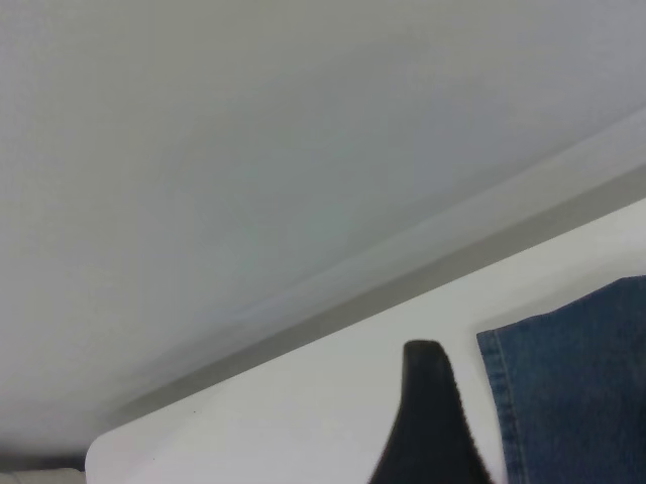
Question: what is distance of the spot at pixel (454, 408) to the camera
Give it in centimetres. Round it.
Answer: Along the camera's viewing axis, the spot at pixel (454, 408) is 10 cm out.

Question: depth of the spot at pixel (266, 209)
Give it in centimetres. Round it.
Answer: Seen from the camera, the spot at pixel (266, 209) lies at a depth of 49 cm.

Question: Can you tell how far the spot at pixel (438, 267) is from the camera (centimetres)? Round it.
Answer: Seen from the camera, the spot at pixel (438, 267) lies at a depth of 65 cm.

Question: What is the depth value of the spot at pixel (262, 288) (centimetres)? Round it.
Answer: From the lens, the spot at pixel (262, 288) is about 60 cm away.

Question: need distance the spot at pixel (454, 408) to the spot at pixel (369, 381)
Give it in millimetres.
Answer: In the real scene, the spot at pixel (454, 408) and the spot at pixel (369, 381) are separated by 497 mm, point to point.

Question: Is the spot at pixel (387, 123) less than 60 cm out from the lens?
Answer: Yes.

